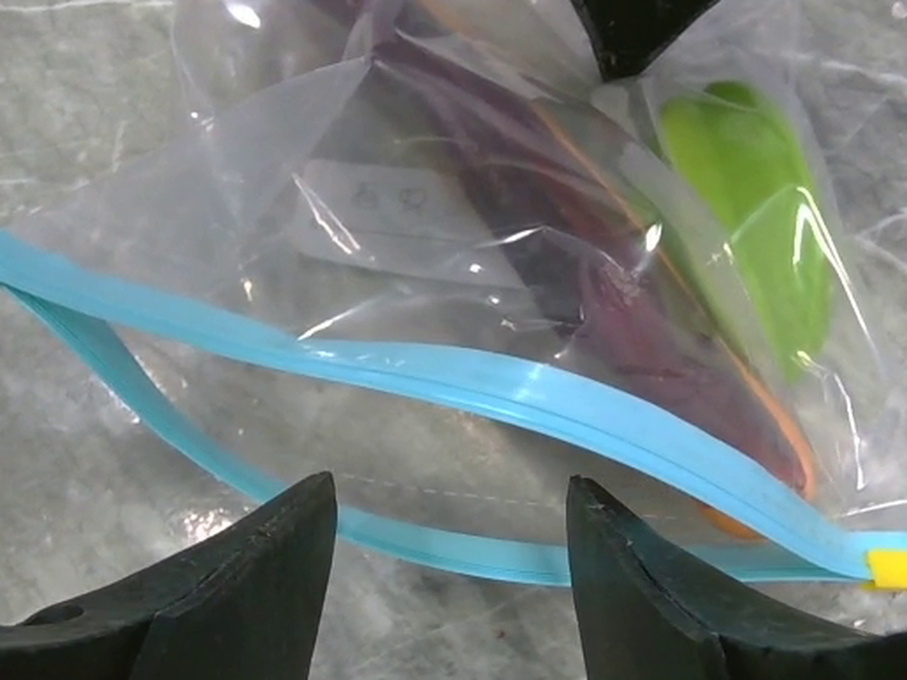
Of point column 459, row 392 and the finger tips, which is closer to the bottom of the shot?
the finger tips
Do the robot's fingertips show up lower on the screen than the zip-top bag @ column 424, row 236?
yes
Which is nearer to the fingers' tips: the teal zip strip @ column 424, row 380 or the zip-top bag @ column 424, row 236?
teal zip strip
